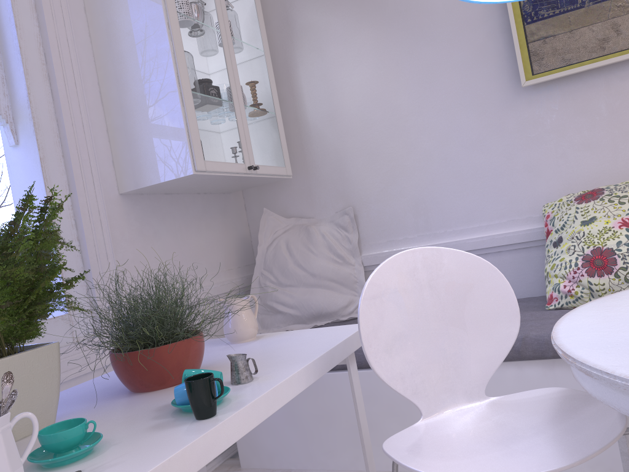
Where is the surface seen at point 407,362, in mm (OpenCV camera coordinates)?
(224, 304, 1313)

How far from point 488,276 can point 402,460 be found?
0.53 m

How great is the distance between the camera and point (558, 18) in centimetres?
230

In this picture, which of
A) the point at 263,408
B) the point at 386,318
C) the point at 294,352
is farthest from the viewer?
the point at 294,352

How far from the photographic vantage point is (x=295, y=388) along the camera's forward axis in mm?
1240

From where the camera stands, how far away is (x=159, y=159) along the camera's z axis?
2135 millimetres

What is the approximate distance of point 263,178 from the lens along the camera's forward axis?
103 inches

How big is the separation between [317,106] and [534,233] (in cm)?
125

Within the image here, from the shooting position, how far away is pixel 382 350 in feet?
4.16

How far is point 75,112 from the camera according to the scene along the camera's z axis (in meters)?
2.10

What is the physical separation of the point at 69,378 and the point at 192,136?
97 centimetres

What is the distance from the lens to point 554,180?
2413mm

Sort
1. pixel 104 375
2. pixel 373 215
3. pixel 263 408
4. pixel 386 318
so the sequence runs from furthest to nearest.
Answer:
pixel 373 215 > pixel 104 375 > pixel 386 318 > pixel 263 408

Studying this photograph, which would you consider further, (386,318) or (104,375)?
(104,375)

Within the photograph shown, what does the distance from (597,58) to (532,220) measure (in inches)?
28.3

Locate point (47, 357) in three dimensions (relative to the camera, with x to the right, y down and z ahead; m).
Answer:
(-0.57, 0.26, 1.16)

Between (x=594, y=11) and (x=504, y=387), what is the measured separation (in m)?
1.57

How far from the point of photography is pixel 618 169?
7.57 ft

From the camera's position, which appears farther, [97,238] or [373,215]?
[373,215]

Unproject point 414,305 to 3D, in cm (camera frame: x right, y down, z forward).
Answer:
(25, 17, 136)

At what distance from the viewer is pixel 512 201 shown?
8.17 feet

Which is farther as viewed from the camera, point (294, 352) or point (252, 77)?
point (252, 77)

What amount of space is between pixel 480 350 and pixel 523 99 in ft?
4.89
